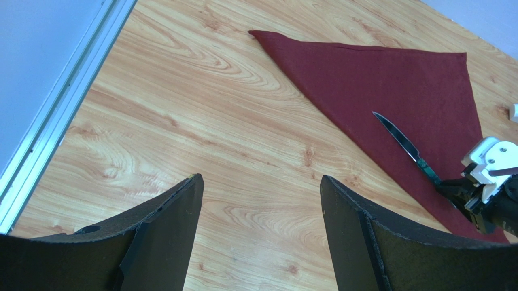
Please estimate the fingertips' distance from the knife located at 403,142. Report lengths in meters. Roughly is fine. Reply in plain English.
About 0.42 metres from the knife located at 403,142.
